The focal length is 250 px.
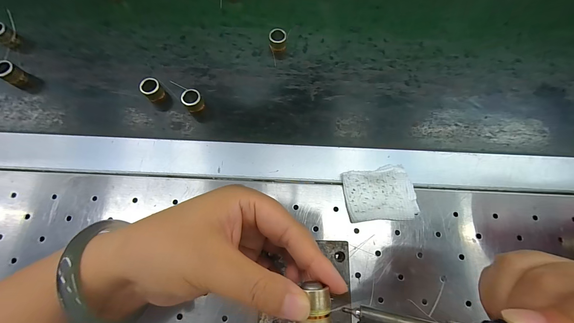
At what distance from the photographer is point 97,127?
257mm

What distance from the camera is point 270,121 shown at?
273 mm

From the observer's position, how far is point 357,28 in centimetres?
31.0

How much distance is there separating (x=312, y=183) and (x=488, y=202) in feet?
0.578

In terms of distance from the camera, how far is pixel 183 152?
0.832 ft

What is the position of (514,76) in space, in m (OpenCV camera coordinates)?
(0.274, -0.103, 0.298)

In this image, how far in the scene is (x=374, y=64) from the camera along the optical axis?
0.297 meters

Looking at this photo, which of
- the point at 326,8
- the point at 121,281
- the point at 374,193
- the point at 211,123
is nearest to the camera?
the point at 121,281

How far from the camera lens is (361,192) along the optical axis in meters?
0.240

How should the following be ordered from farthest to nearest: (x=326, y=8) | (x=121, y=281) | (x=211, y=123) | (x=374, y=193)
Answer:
(x=326, y=8) > (x=211, y=123) > (x=374, y=193) > (x=121, y=281)

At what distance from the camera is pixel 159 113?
27.2 centimetres

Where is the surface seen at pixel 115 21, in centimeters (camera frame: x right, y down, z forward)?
(-21.1, -17.2, 30.3)

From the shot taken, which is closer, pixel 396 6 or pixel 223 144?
pixel 223 144

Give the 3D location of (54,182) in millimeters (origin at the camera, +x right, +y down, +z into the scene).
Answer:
(-224, 20, 238)

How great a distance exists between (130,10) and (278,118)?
237 mm

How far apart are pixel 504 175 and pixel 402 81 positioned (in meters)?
0.144

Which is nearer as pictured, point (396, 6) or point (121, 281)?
point (121, 281)

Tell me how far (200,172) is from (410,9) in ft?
1.098

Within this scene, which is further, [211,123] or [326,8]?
[326,8]

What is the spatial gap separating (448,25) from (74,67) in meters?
0.456

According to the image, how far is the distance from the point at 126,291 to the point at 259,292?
0.084 metres

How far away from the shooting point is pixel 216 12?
31.5cm

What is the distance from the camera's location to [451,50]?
1.002ft
